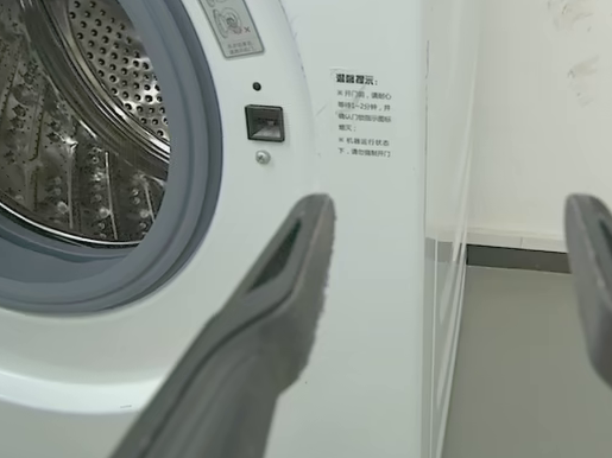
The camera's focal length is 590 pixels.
What's the depth to the spot at (x=197, y=235)?
A. 2.044 metres B. 0.931 metres C. 0.424 metres
C
Kindly provide the distance between the spot at (x=98, y=74) and the spot at (x=12, y=241).
A. 0.110 metres B. 0.061 metres C. 0.196 metres D. 0.351 metres
D
Of the spot at (x=376, y=220) and the spot at (x=12, y=241), is the latter farther from the camera?
A. No B. Yes
B
